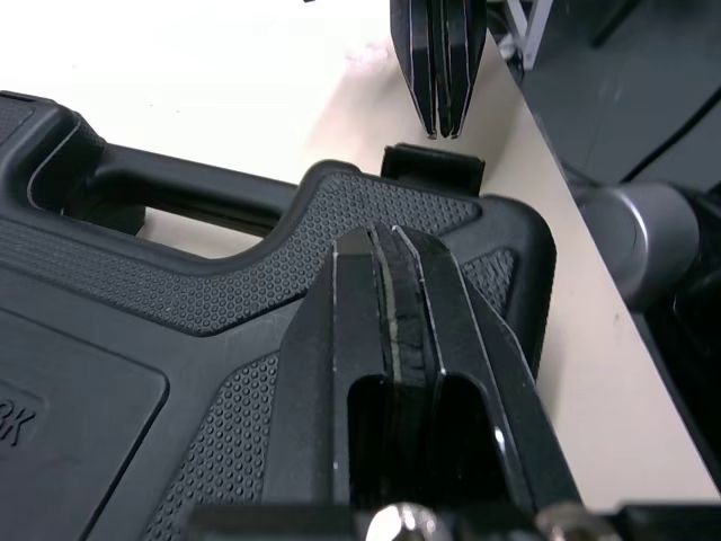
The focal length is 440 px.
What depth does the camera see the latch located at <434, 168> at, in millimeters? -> The latch located at <434, 168> sits about 136 millimeters away.
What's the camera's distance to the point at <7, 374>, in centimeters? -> Roughly 10.2 centimeters.
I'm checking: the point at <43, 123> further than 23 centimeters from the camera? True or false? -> False.
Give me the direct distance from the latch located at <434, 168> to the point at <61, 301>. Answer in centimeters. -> I'd say 10.9 centimeters.
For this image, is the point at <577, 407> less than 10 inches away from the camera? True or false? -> True.
